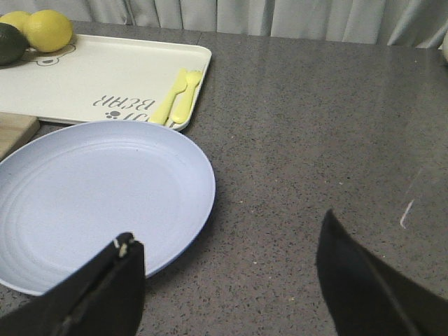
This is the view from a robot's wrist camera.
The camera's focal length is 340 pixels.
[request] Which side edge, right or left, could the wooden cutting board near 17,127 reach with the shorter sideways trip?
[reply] Left.
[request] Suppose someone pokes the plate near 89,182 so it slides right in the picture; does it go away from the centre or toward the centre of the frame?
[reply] Toward the centre.
